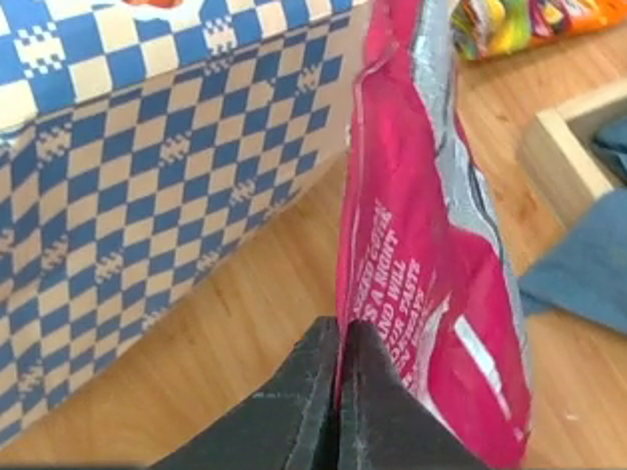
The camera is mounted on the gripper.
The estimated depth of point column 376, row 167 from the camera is 16 cm.
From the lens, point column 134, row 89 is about 23 cm away.
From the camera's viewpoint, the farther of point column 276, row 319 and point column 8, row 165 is point column 276, row 319.
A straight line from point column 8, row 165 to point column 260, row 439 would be 14 cm long.
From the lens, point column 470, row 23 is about 53 cm away.
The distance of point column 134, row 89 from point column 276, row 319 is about 26 cm.
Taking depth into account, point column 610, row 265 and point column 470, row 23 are 20 cm apart.
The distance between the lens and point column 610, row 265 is 46 cm.
